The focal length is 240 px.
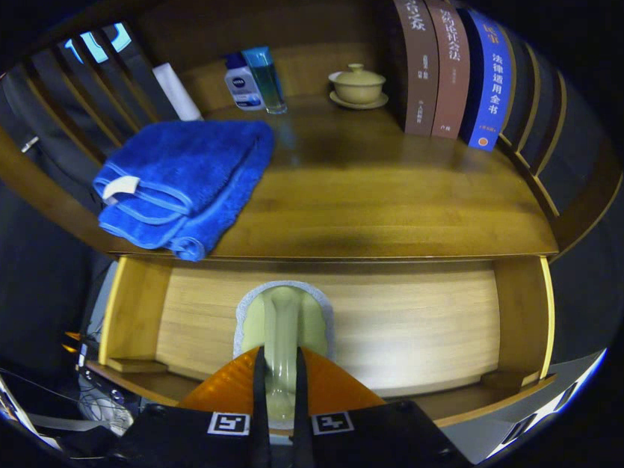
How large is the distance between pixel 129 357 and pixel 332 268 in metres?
0.31

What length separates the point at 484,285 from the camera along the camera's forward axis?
0.28 m

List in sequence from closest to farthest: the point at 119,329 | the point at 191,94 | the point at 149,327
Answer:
1. the point at 119,329
2. the point at 149,327
3. the point at 191,94

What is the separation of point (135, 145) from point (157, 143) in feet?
0.11

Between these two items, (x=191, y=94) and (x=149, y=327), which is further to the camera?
(x=191, y=94)

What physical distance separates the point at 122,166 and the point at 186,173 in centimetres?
9.9

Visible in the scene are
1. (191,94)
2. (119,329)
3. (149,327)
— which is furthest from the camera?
(191,94)

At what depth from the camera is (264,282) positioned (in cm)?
31.0

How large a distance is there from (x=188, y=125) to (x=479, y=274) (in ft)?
1.44

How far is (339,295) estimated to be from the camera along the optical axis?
294 mm

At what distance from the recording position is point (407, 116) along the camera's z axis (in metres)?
0.25

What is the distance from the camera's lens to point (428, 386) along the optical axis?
225mm

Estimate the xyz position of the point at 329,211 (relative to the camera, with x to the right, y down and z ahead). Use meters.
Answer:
(0.017, -0.025, 0.229)

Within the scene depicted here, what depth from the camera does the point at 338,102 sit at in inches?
12.46

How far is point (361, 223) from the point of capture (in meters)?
0.22

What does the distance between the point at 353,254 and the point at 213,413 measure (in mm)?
169

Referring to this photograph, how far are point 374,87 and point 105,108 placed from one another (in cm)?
37.5

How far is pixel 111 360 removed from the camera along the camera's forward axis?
180mm

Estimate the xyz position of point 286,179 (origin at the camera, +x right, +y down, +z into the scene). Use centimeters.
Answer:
(-2.6, -6.7, 25.8)

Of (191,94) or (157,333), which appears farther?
(191,94)

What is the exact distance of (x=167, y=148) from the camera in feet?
0.72

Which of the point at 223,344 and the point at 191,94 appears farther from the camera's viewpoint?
the point at 191,94

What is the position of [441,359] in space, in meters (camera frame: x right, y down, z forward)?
(0.171, 0.176, 0.239)
